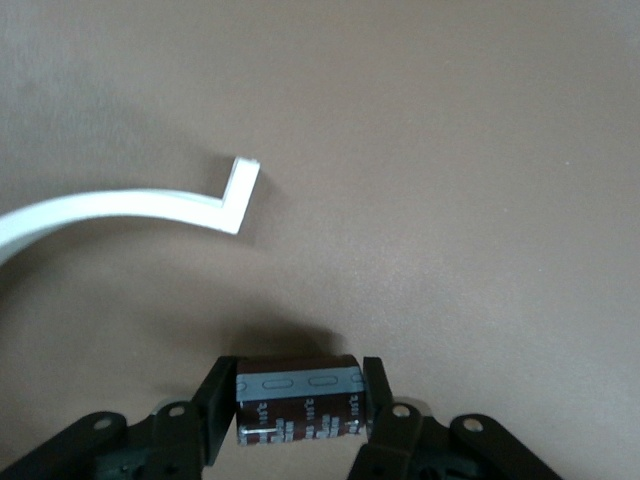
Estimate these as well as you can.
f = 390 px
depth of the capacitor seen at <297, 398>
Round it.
13 cm

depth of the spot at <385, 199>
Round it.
17 cm

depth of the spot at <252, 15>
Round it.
15 cm

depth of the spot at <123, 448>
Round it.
10 cm

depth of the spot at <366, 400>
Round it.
14 cm

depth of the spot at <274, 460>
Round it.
16 cm

